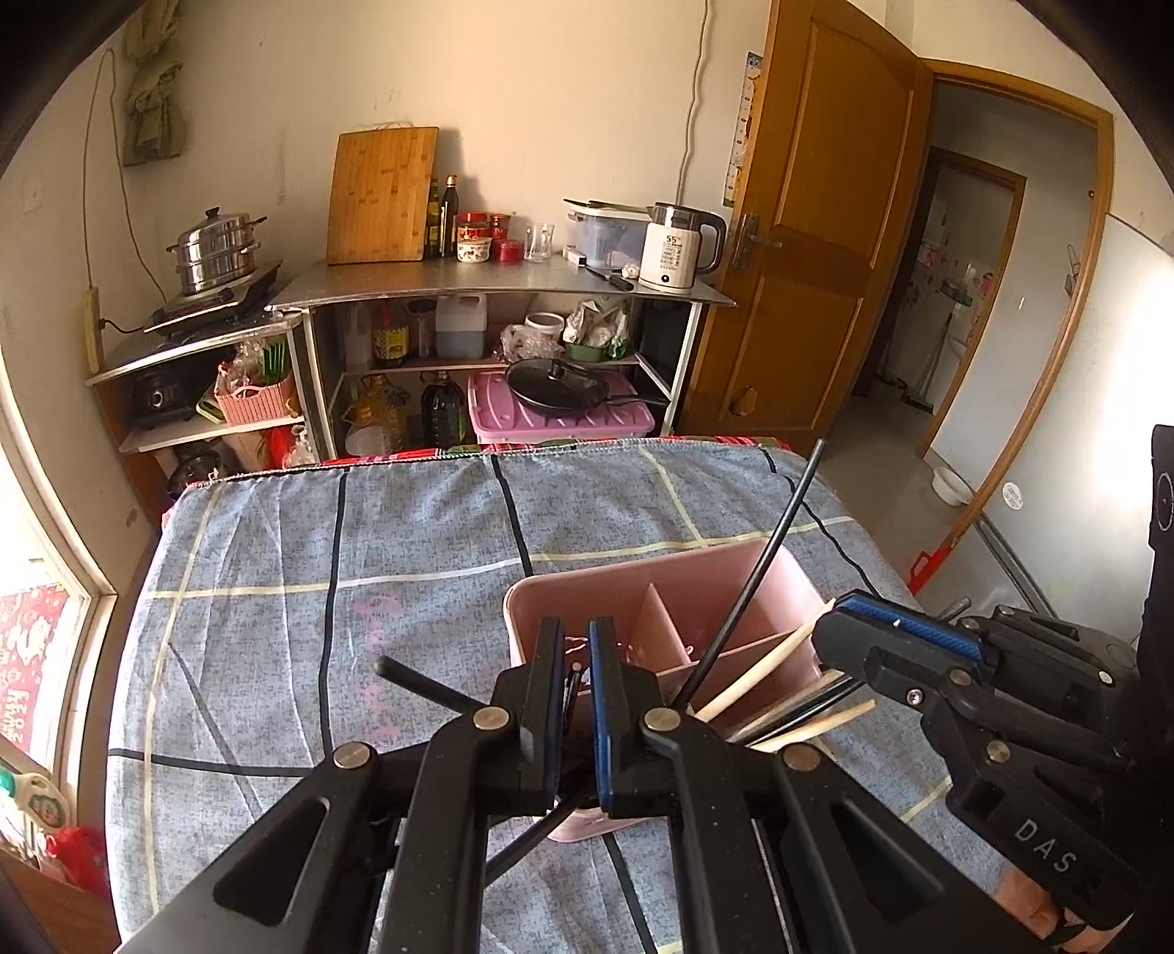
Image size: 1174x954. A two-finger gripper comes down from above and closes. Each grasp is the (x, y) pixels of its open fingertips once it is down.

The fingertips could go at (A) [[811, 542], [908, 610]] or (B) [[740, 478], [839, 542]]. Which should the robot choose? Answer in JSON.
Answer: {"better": "B", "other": "misses"}

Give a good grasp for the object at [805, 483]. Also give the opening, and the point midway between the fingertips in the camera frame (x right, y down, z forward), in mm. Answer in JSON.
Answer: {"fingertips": [[759, 499], [815, 530]], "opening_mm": 27, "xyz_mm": [84, 0, 170]}

